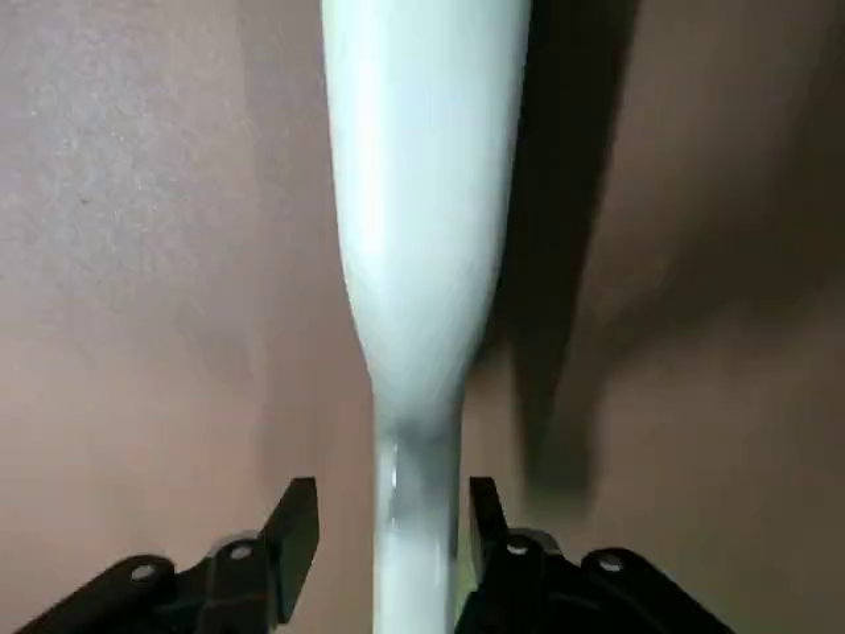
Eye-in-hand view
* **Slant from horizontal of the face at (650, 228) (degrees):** 0
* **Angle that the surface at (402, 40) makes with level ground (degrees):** 11
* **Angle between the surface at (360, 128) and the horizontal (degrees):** 36
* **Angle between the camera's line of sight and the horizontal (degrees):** 62
